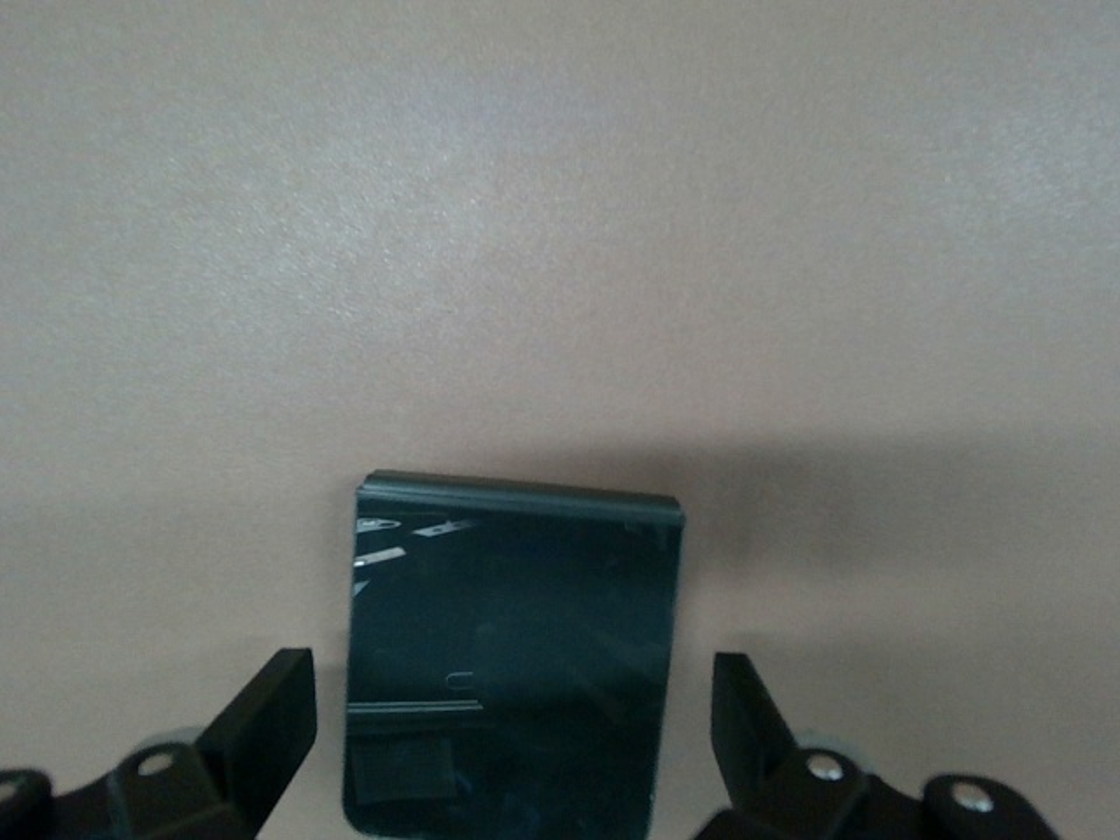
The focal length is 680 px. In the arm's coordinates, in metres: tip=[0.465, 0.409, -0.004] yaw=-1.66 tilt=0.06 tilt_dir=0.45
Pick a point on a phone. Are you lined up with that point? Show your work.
Phone: at (511, 657)
Where the gripper would land: (519, 669)
Offset right in the image ≈ -0.001 m
Offset up in the image ≈ 0.007 m
Image right, in the arm's axes = (cos(yaw), sin(yaw)) = (cos(-1.66), sin(-1.66)) = (-0.089, -0.996)
Image up, in the arm's axes = (-sin(yaw), cos(yaw)) = (0.996, -0.089)
Move = offset right * image right + offset up * image up = -0.001 * (-0.089, -0.996) + 0.007 * (0.996, -0.089) = (0.007, 0.000) m
New position = tip + move = (0.465, 0.409) + (0.007, 0.000) = (0.472, 0.409) m
Distance to move = sqrt(0.007^2 + 0.000^2) = 0.007 m
Lined up (within 0.02 m)? 0.007 < 0.02, so yes
